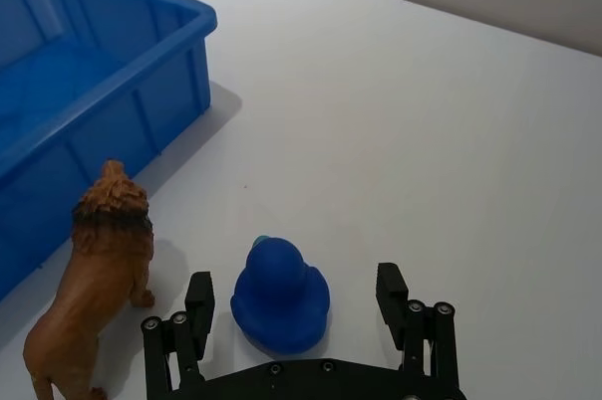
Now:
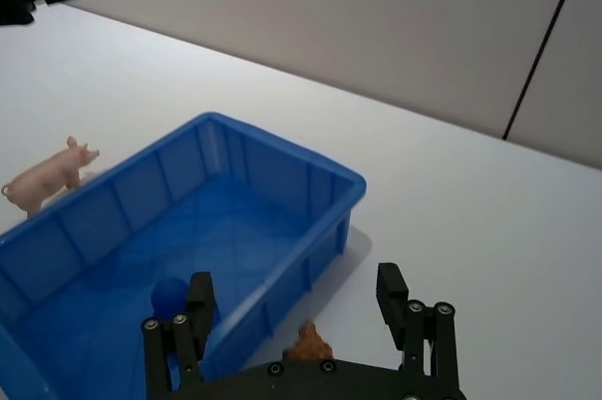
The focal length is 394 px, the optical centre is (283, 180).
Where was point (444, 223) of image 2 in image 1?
[326, 80]
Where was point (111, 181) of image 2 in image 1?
out of view
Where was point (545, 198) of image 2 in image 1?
[437, 53]
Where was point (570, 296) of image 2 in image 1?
[450, 143]
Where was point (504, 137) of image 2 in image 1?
out of view
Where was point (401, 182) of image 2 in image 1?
[283, 42]
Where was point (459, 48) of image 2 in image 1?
out of view
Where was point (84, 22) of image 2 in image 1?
out of view
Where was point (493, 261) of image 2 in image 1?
[375, 114]
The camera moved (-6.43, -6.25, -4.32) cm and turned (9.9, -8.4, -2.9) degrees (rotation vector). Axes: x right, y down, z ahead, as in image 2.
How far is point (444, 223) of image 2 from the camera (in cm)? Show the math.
Same point in image 1: (326, 80)
Lens distortion: small
Without the rotation = (326, 80) rotated by (-9.9, 8.4, 2.9) degrees = (387, 152)
Disparity in y = 152 - 223 = -71 px
Pixels from centre = 152 - 180 = -28 px
Depth = (focal length × move down - pixels from centre × move ahead) / disparity = (394 × (-6.25) - (-28) × (-4.32)) / (-71) = (-2462.5 - 120.96) / (-71) = -2583.46 / (-71) = 36.4 cm
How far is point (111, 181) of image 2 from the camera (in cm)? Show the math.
Same point in image 1: out of view, so can't triangulate
Estimated depth ≈ 31.7 cm
